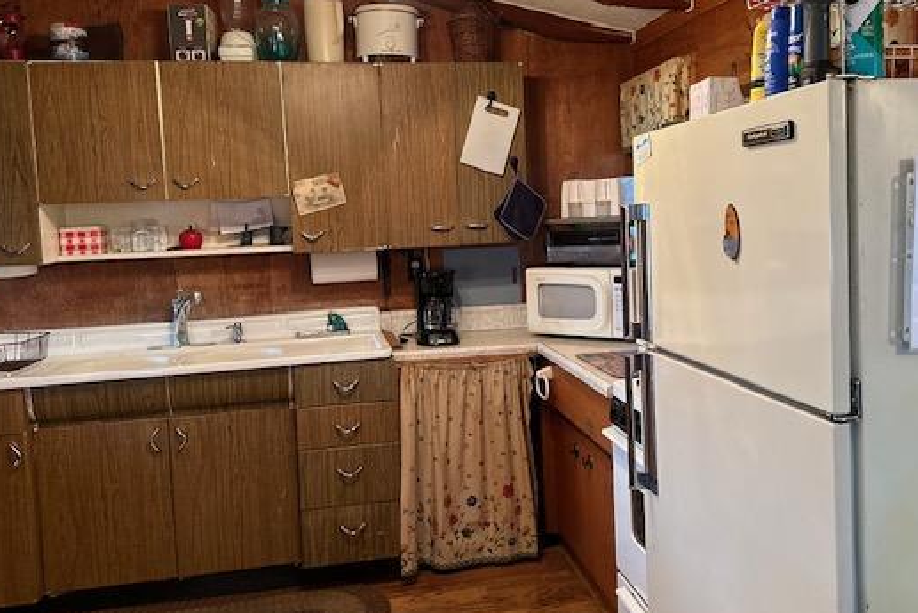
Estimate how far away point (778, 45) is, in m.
1.264
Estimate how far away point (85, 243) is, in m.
2.938
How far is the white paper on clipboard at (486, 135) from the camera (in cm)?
315.2
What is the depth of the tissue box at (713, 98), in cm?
154.2
